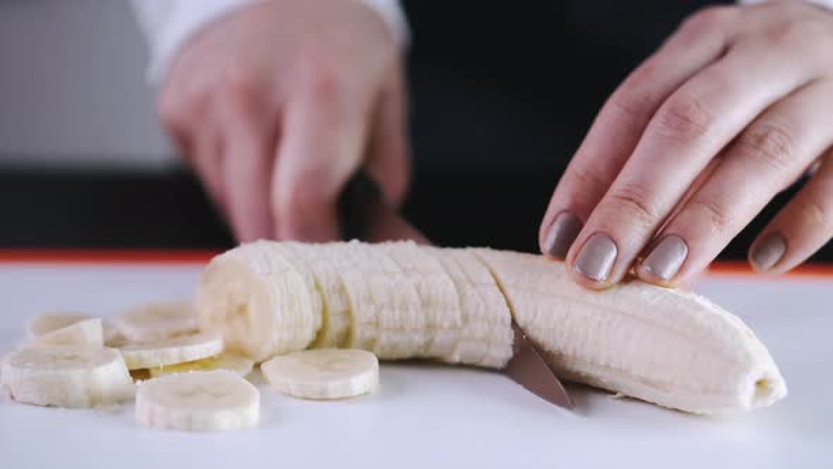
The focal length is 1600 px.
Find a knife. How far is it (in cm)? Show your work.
Pixel: (393, 225)
Edges: (345, 188), (571, 406)
Apparent size = sqrt((571 - 345)**2 + (406 - 188)**2) = 314 px
Physical size ~ 9.8 cm
Distance = focal length * physical size / apparent size = 1600 * 9.8 / 314 = 49.9 cm
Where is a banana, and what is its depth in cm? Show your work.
Pixel: (486, 310)
Edges: (206, 276), (774, 365)
Apparent size = sqrt((774 - 206)**2 + (365 - 276)**2) = 575 px
Physical size ~ 15.0 cm
Distance = focal length * physical size / apparent size = 1600 * 15.0 / 575 = 41.7 cm
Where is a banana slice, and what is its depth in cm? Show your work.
Pixel: (198, 401)
Edges: (136, 401), (259, 401)
Apparent size = 259 - 136 = 123 px
Physical size ~ 2.9 cm
Distance = focal length * physical size / apparent size = 1600 * 2.9 / 123 = 37.7 cm
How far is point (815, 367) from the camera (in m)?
0.434
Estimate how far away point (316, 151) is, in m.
0.548
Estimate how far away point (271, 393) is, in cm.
40.4
